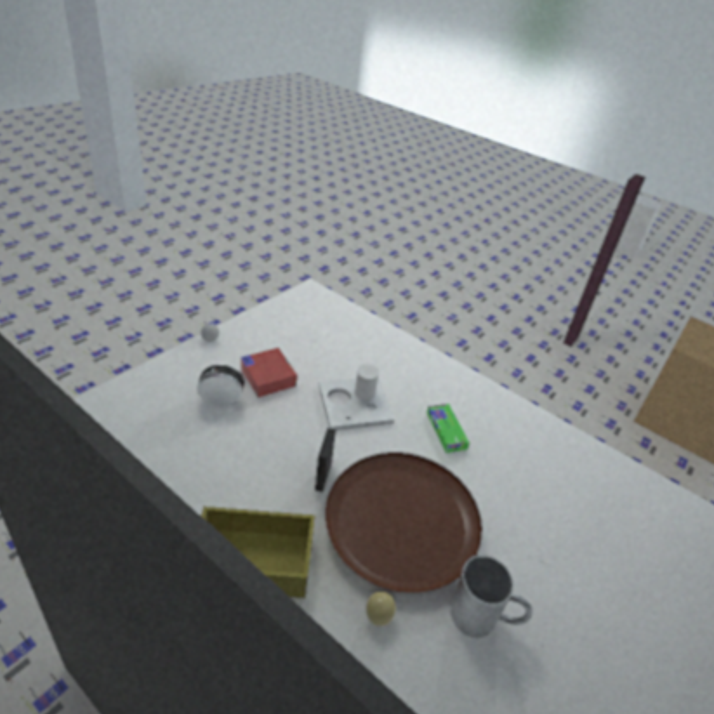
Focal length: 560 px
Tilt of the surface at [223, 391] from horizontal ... 90 deg
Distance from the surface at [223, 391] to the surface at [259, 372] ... 4 in
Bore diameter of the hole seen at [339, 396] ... 2 in
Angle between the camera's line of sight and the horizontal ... 40 deg
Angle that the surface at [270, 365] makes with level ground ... 0 deg
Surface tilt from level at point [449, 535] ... 0 deg
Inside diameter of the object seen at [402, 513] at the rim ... 10 in
